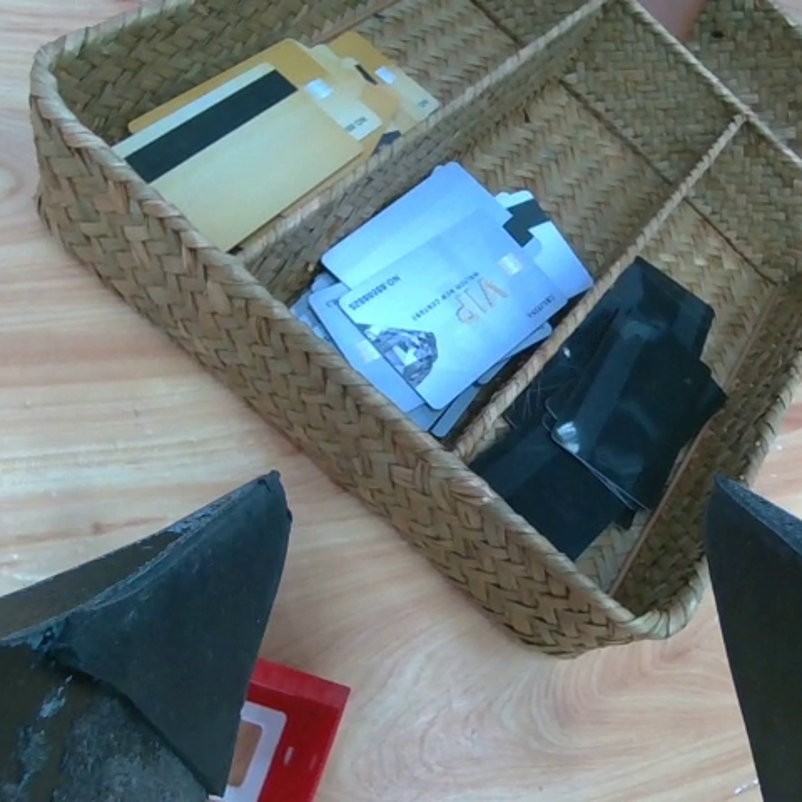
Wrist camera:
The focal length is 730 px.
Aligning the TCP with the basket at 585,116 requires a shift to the right.
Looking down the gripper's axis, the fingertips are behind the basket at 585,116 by 28 cm.
